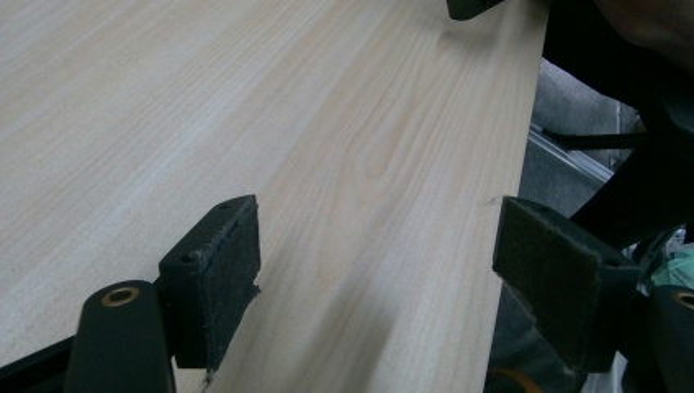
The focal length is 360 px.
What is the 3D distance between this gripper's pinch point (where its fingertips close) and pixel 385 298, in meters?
0.037

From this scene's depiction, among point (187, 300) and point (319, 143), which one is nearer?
point (187, 300)

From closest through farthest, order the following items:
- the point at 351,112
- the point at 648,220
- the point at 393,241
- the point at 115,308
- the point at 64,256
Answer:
the point at 115,308 → the point at 64,256 → the point at 393,241 → the point at 351,112 → the point at 648,220

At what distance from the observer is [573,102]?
1.575 m

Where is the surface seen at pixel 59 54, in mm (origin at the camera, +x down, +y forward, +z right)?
(-55, 136, -111)

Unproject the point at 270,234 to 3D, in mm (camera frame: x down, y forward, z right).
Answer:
(14, 130, -28)

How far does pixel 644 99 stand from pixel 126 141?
34.8 cm

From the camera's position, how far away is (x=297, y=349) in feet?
0.380

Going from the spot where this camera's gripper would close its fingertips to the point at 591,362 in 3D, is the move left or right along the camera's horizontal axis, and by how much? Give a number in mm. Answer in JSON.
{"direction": "right", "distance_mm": 39}

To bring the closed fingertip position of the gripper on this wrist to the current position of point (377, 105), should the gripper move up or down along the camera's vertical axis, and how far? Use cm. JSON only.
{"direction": "up", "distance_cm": 5.3}

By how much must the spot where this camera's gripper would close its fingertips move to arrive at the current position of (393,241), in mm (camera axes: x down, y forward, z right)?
(11, 32, 9)

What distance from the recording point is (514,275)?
9.1cm

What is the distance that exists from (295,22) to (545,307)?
17.6 centimetres

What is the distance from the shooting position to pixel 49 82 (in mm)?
130

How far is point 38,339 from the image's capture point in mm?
96

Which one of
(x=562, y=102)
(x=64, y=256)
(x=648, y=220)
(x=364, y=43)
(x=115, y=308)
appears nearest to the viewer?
(x=115, y=308)

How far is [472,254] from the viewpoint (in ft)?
0.510

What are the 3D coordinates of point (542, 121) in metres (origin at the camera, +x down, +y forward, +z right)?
(-0.302, 1.426, 0.788)

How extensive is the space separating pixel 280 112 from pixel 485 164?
4.21 inches

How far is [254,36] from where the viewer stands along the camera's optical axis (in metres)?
0.174

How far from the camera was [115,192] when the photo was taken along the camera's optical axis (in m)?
0.119

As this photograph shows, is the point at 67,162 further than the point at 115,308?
Yes

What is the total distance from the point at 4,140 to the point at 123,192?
4.1cm

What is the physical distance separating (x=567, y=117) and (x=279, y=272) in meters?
1.718

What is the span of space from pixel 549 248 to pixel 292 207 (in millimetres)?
89

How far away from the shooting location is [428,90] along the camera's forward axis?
0.197 metres
